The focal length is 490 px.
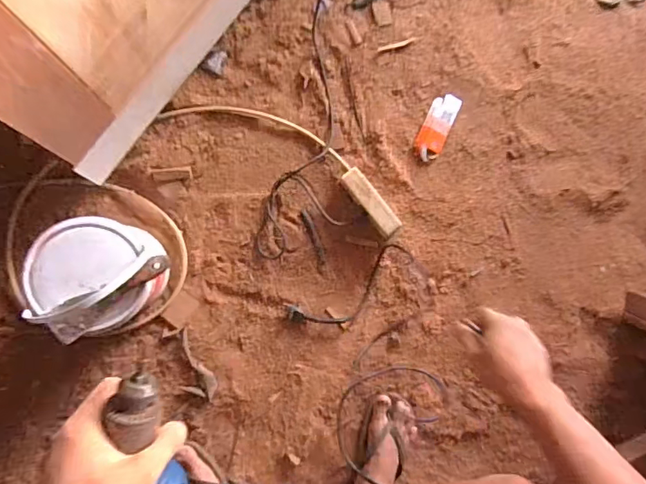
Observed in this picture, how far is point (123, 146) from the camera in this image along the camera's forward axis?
0.954 meters

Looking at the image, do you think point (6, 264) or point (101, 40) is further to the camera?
point (6, 264)

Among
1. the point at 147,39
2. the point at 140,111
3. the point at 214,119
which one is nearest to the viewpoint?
the point at 147,39

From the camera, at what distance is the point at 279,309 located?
1034 mm

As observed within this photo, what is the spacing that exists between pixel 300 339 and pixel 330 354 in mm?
69

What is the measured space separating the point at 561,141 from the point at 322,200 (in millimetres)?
596

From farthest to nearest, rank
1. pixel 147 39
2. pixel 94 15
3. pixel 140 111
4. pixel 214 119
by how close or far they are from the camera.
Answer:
1. pixel 214 119
2. pixel 140 111
3. pixel 147 39
4. pixel 94 15

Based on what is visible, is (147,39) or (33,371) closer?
(147,39)

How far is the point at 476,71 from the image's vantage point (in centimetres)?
107.7

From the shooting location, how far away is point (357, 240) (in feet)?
3.404

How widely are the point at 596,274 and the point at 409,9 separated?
745mm

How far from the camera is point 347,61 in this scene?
41.30 inches

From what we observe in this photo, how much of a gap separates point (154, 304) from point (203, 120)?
0.378m

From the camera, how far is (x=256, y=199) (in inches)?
40.77

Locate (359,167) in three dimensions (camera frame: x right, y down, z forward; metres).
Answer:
(0.081, -0.161, 1.042)

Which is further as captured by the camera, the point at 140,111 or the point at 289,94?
the point at 289,94

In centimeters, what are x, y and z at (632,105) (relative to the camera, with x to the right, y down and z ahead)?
(76.9, -34.1, 113.0)

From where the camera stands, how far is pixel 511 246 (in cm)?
107.8

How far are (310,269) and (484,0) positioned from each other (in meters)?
0.739

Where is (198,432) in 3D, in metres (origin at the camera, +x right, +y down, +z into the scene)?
(-0.243, 0.379, 1.019)

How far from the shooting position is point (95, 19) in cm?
70.7

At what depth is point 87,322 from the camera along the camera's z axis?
2.673 ft

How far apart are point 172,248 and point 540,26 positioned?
3.208ft
